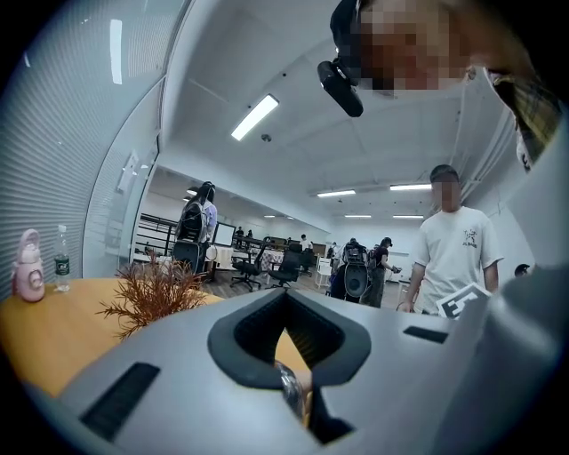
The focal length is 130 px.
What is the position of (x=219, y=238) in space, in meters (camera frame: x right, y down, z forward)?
(-1.283, 0.246, 2.470)

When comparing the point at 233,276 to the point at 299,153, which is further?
the point at 299,153

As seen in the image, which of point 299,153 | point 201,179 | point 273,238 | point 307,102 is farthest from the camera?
point 273,238

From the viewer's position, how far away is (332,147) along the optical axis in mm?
3145

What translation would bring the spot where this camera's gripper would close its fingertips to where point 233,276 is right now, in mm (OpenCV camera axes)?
(-1238, 1168, 2883)

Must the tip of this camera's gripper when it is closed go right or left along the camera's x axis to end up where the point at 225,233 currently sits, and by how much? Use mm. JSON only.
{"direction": "left", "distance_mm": 1201}

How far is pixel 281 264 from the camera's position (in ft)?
9.592

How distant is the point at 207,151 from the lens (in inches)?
116.40

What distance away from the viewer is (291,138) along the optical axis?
3.128 m

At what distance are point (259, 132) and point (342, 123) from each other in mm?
2054

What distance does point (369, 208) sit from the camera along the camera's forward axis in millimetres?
5461

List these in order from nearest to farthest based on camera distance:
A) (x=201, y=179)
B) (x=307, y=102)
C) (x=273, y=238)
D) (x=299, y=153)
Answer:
(x=307, y=102) → (x=201, y=179) → (x=299, y=153) → (x=273, y=238)

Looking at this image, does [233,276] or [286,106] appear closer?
[286,106]

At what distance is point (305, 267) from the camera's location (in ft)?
17.224

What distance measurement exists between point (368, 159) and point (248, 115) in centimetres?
325.7

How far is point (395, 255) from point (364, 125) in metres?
5.184

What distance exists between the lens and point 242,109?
232.9 cm

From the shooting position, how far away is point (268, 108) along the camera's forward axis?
1523mm

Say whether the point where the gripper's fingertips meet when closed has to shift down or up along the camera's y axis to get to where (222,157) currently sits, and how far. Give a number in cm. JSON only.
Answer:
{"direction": "up", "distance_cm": 194.1}

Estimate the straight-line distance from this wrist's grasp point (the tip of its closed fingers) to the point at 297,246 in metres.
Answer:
3.064

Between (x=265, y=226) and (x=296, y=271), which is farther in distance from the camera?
(x=265, y=226)

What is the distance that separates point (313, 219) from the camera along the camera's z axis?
246.38 inches

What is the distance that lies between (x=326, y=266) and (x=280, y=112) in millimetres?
4156

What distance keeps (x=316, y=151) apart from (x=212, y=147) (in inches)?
112.39

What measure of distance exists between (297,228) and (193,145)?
456.5 cm

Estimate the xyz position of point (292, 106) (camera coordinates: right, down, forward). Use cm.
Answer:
(16.7, -243.5, 218.3)

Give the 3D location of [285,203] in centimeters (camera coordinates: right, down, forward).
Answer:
(4.3, -84.7, 507.0)
